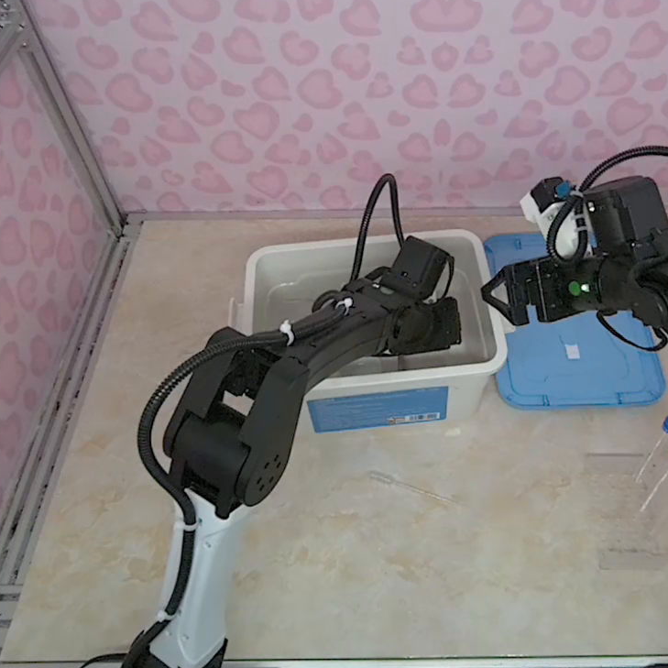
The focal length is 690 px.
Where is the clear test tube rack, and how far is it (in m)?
(656, 486), 0.832 m
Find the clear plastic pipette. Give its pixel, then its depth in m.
(377, 475), 0.924 m
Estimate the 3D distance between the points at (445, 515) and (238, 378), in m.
0.408
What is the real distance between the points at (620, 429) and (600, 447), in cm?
4.7
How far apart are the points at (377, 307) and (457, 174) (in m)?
0.539
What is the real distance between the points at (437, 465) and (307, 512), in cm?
18.3
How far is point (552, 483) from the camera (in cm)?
91.4
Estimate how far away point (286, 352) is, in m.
0.596
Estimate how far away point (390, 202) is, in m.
0.909
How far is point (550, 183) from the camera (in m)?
0.724
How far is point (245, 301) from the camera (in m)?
0.901
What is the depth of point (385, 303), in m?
0.741
